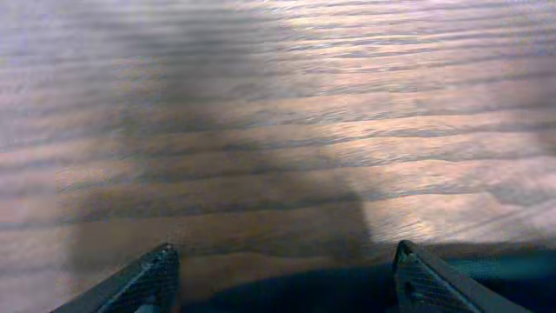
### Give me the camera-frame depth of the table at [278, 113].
0.121 meters

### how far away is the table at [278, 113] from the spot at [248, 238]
0.053 meters

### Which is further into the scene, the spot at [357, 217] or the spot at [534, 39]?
the spot at [534, 39]

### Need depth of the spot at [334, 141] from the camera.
0.122 meters

